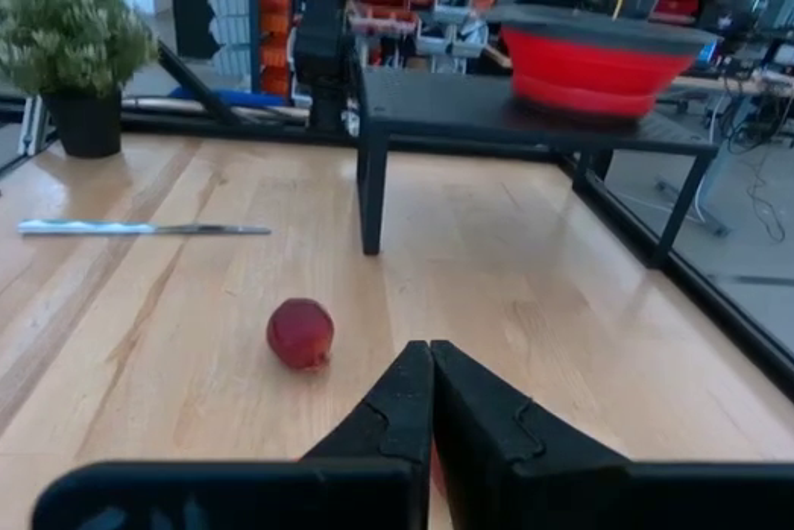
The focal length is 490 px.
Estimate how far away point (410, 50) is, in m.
2.192
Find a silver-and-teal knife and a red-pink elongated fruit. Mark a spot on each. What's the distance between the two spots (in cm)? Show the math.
Silver-and-teal knife: at (34, 227), depth ≈ 45.3 cm
Red-pink elongated fruit: at (301, 321), depth ≈ 33.0 cm
Gap in the image plane ≈ 28.0 cm
Depth gap = 45.3 − 33.0 = 12.3 cm
Total distance = √(gap in the image plane² + depth gap²) = √(28.0² + 12.3²) = 30.6 cm
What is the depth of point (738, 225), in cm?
277.0
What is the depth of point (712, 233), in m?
2.654
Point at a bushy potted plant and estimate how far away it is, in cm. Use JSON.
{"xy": [64, 47], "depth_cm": 50.0}
